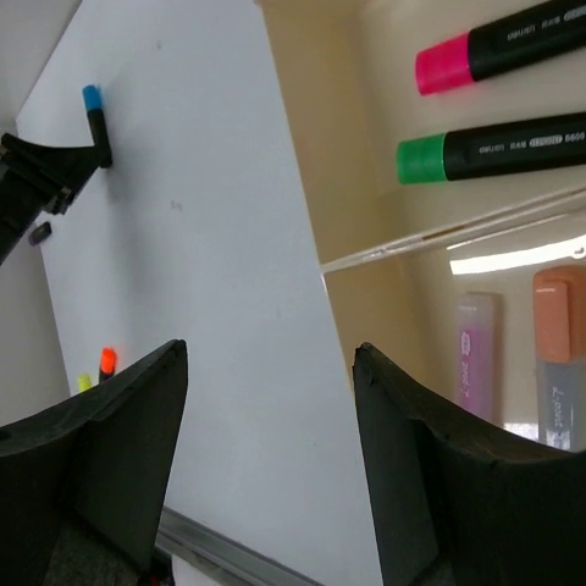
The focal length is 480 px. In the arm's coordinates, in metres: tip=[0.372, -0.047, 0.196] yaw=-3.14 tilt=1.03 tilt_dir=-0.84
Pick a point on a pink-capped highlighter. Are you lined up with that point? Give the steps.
Pink-capped highlighter: pixel (521, 43)
Spot straight below the gripper: (513, 288)
Gap right in the picture ≈ 0.001 m
Gap up in the picture ≈ 0.121 m
Picture right, in the arm's axes = (cos(yaw), sin(yaw)) = (cos(-3.14), sin(-3.14)) = (-1.000, -0.002)
Picture up, in the arm's axes = (-sin(yaw), cos(yaw)) = (0.002, -1.000)
Move = gap right × picture right + gap up × picture up = 0.001 × (-1.000, -0.002) + 0.121 × (0.002, -1.000) = (-0.001, -0.121) m
New position = tip + move = (0.372, -0.047) + (-0.001, -0.121) = (0.371, -0.168) m
Length of the move = √((-0.001)² + (-0.121)²) = 0.121 m
Lined up (within 0.02 m)? 0.121 ≥ 0.02, so no
